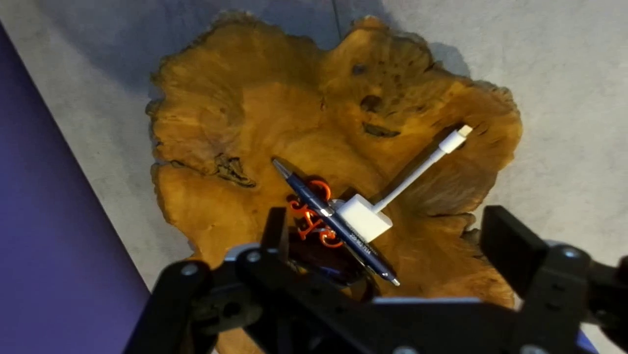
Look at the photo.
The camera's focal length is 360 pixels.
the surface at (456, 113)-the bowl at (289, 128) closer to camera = surface at (456, 113)
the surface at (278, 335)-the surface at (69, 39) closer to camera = surface at (278, 335)
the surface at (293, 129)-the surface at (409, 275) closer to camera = surface at (293, 129)
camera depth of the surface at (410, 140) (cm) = 23.4
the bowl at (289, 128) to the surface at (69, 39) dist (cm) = 16.9
